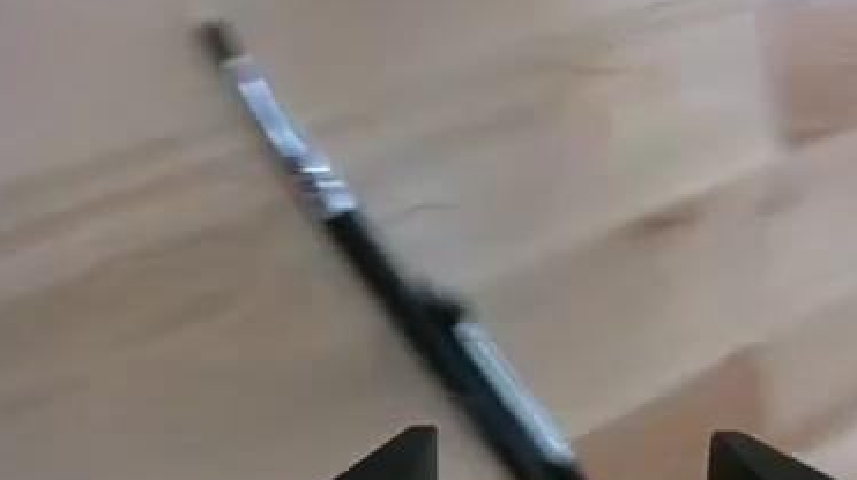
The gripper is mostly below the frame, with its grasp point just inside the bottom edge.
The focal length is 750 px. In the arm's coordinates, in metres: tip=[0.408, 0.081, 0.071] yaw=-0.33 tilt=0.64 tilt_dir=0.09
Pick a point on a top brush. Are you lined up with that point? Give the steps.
Top brush: at (416, 315)
Where the gripper would land, going straight down: (406, 411)
Offset right in the image ≈ 0.002 m
Offset up in the image ≈ 0.020 m
Image right, in the arm's axes = (cos(yaw), sin(yaw)) = (cos(-0.33), sin(-0.33)) = (0.946, -0.324)
Image up, in the arm's axes = (-sin(yaw), cos(yaw)) = (0.324, 0.946)
Move = offset right × image right + offset up × image up = 0.002 × (0.946, -0.324) + 0.020 × (0.324, 0.946) = (0.008, 0.018) m
New position = tip + move = (0.408, 0.081) + (0.008, 0.018) = (0.416, 0.099) m
Distance to move = √(0.008² + 0.018²) = 0.01970 m
Lined up (within 0.02 m)? 0.01970 < 0.02, so yes
